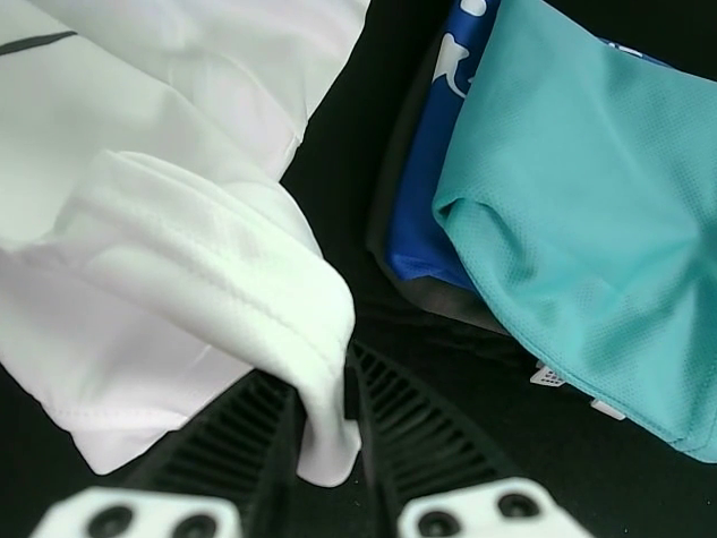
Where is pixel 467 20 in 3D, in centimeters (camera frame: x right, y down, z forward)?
(4.7, -10.7, 22.2)

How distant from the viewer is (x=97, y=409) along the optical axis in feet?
0.565

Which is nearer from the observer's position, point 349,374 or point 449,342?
point 349,374

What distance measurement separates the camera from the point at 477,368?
24.5cm

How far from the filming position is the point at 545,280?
7.56 inches

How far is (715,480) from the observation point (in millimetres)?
270

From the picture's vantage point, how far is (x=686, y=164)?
0.703ft

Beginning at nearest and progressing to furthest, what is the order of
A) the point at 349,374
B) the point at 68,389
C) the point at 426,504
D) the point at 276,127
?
the point at 426,504
the point at 349,374
the point at 68,389
the point at 276,127

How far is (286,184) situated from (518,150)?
10.1 centimetres

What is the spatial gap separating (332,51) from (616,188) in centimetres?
13.9

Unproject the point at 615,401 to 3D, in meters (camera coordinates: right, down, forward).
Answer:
(0.097, 0.050, 0.198)

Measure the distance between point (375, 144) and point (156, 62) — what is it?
10.0cm

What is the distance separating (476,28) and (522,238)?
9.9cm

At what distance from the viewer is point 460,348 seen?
24.4 cm

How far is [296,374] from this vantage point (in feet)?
0.386

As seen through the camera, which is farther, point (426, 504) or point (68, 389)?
point (68, 389)

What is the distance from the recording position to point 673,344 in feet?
0.667
